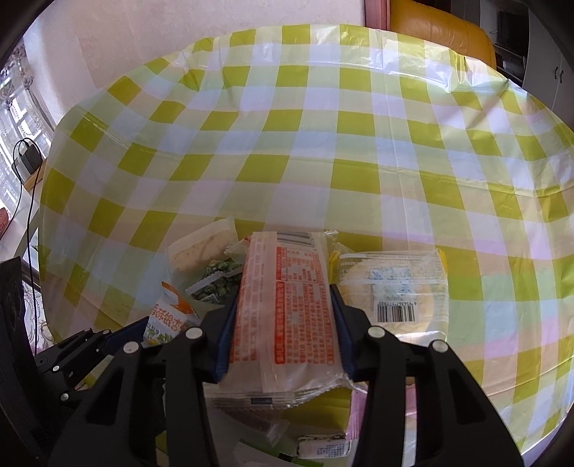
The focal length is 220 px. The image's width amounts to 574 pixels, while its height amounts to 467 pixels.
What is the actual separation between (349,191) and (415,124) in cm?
18.9

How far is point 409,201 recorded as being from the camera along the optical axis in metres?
0.213

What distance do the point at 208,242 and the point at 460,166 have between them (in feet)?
1.092

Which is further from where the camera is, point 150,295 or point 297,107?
point 297,107

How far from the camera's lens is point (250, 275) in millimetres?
110

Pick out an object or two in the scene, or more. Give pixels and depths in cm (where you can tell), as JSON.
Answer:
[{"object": "barcode", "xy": [396, 312], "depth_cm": 11.3}, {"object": "orange chair", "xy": [441, 32]}]

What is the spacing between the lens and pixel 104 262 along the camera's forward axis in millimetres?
216

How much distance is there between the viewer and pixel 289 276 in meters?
0.109

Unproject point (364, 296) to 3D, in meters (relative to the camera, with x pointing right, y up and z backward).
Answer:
(0.046, -0.035, -0.122)

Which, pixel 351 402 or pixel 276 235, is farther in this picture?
pixel 276 235

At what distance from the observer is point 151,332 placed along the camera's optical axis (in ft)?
0.455

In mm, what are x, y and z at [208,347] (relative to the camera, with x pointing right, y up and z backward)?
(-29, -41, -72)

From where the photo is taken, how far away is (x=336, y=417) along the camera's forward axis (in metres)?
0.115

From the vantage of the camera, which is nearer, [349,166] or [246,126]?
[349,166]

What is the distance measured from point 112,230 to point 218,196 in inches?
6.75

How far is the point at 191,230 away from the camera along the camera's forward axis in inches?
8.87

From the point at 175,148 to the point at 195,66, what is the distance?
0.225 m

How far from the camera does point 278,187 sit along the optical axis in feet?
0.803
